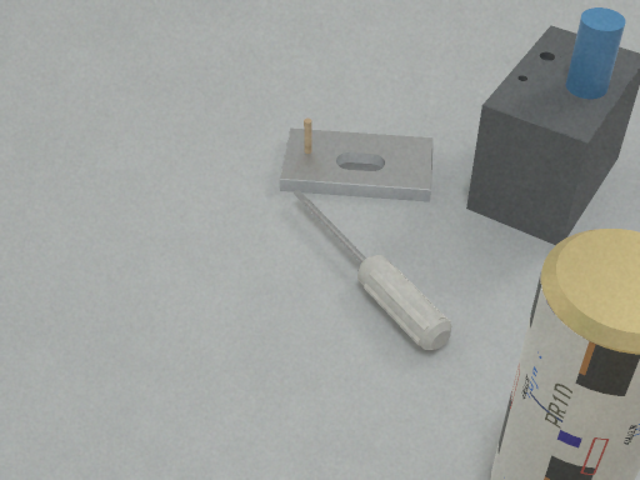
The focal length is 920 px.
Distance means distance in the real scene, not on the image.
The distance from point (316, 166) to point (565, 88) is 14.2 centimetres.
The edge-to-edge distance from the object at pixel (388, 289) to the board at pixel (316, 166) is 0.9 centimetres.
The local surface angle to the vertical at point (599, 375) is 0 deg.
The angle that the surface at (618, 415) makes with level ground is 90 deg.
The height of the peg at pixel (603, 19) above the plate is 4.0 centimetres.
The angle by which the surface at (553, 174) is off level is 90 deg.
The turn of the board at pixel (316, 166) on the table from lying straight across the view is 6 deg.
